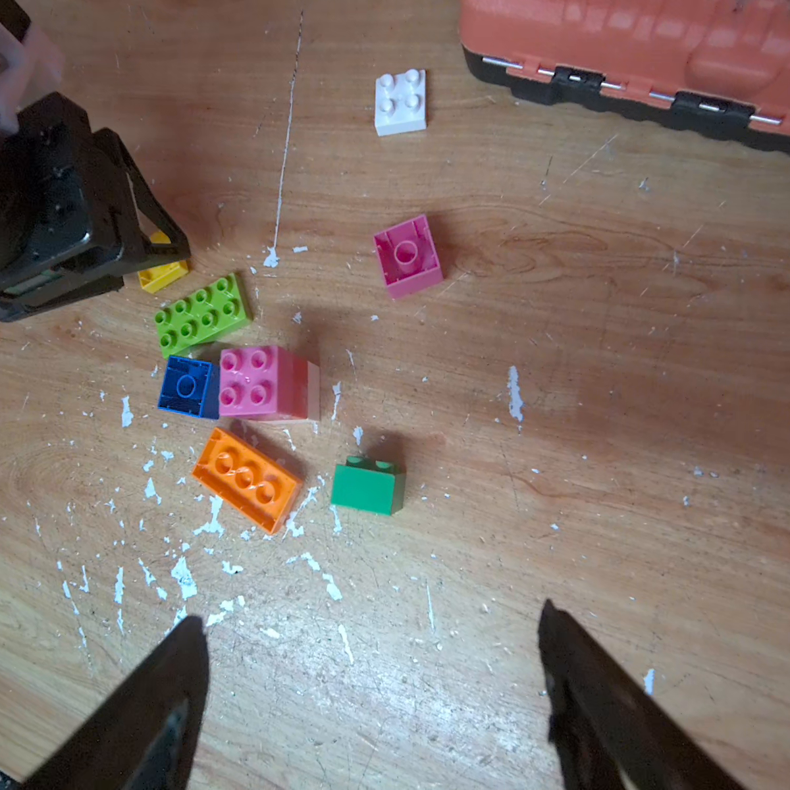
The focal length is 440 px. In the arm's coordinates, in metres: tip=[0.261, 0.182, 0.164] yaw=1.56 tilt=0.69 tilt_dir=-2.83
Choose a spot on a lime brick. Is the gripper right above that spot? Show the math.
Lime brick: pixel (203, 313)
Where the gripper would land: (449, 539)
Offset right in the image ≈ -0.155 m
Offset up in the image ≈ 0.127 m
Image right, in the arm's axes = (cos(yaw), sin(yaw)) = (cos(1.56), sin(1.56)) = (0.011, 1.000)
Image up, in the arm's axes = (-sin(yaw), cos(yaw)) = (-1.000, 0.011)
Move = offset right × image right + offset up × image up = -0.155 × (0.011, 1.000) + 0.127 × (-1.000, 0.011) = (-0.129, -0.154) m
Target = tip + move = (0.261, 0.182) + (-0.129, -0.154) = (0.132, 0.028) m
Distance to move = √((-0.129)² + (-0.154)²) = 0.201 m
Lined up (within 0.02 m)? 0.201 ≥ 0.02, so no
